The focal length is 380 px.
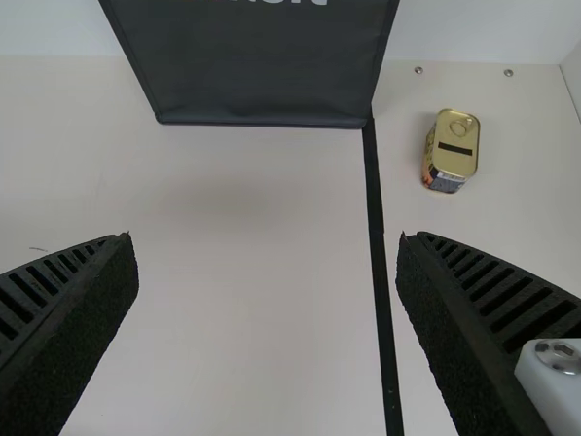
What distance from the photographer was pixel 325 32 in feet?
1.330

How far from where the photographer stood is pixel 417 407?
390 mm

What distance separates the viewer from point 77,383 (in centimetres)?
8.1

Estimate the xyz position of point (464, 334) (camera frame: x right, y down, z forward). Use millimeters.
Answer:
(34, 22, 73)

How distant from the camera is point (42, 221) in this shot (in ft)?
1.557

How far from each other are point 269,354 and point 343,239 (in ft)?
0.523

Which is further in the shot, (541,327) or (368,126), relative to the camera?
(368,126)

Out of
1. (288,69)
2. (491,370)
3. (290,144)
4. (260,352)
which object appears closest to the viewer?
(491,370)

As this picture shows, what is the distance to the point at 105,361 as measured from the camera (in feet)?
1.332

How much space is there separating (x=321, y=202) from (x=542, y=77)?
1.375ft

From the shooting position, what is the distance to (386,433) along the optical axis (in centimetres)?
38.0

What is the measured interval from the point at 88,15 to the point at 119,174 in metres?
0.236

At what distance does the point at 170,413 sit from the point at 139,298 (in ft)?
0.419

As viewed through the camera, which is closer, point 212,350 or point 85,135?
point 212,350

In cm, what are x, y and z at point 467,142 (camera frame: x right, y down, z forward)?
(22.1, -9.4, 47.1)

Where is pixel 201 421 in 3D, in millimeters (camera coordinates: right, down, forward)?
(-89, 206, 383)

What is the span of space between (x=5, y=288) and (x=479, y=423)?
98 millimetres

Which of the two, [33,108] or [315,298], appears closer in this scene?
[315,298]

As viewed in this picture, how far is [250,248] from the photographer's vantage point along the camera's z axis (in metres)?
0.462

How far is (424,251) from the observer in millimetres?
100

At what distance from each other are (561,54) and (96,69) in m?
0.716

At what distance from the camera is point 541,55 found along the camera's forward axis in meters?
0.586

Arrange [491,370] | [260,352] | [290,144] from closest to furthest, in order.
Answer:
[491,370] < [260,352] < [290,144]
